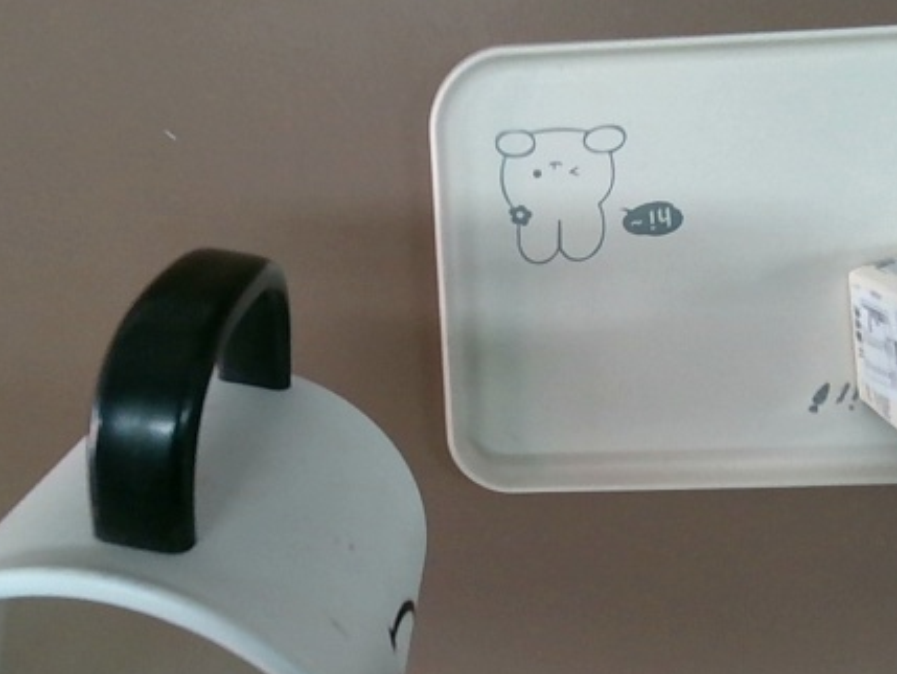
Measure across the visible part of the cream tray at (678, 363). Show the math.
Real span ≈ 22.4 cm
Edge pixels: (759, 36), (785, 485)
Span in the image = √((785 − 759)² + (485 − 36)²) = 450 px
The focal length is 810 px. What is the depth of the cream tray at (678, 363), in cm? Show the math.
Depth = focal length × real span ÷ span in the image = 810 × 22.4 ÷ 450 = 40.3 cm
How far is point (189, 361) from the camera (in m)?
0.119
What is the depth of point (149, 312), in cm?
12.2
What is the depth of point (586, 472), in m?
0.441
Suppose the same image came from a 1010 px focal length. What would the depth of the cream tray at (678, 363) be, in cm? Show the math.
Depth = focal length × real span ÷ span in the image = 1010 × 22.4 ÷ 450 = 50.3 cm
